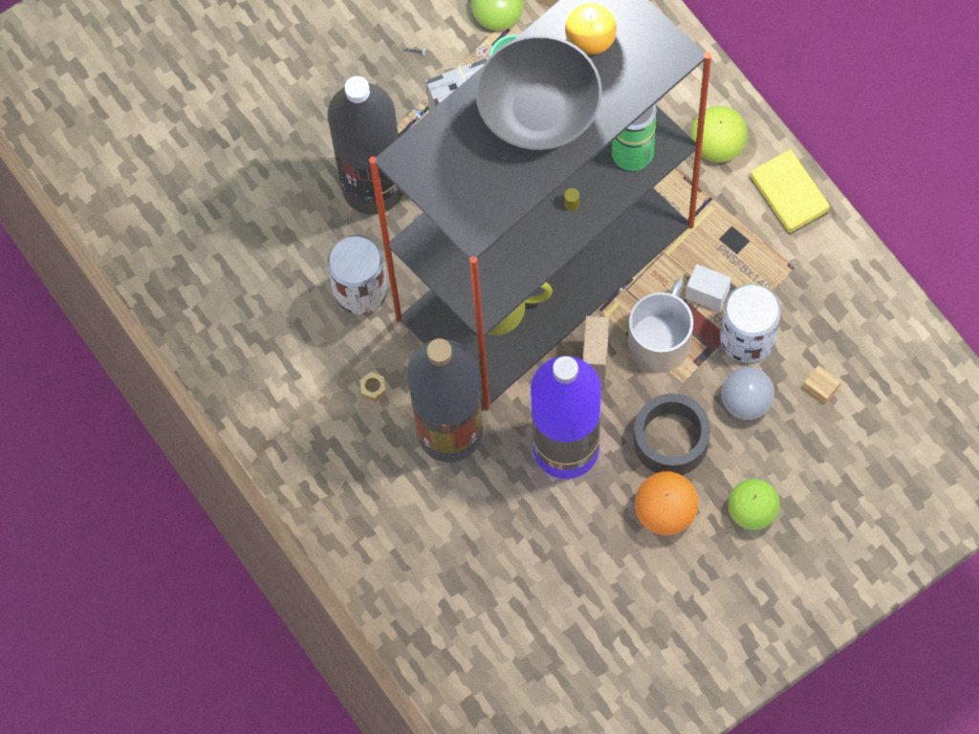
Q1. What's the spatial distance between the sponge @ [790, 192] and the block @ [821, 384] (metres)?
A1. 0.28 m

Q2. From where this photo was taken, how far away is point [681, 253] (metres)?
A2. 3.84 m

Q3. distance camera the bottle @ [360, 140]
Give it in metres.
A3. 3.65 m

Q4. how far away is the sponge @ [790, 192] from the camera in this shot
Give it in metres.
A4. 3.84 m

Q5. depth of the box @ [597, 345]
Give it in metres.
A5. 3.69 m

Q6. camera to the block @ [821, 384] distance pls
Give it in metres.
A6. 3.75 m

Q7. Who's farther from the camera here, point [378, 726] or point [491, 56]?
A7. Point [378, 726]

Q8. Can you tell how far point [622, 413] is from the camera (metres)?
A8. 3.76 m

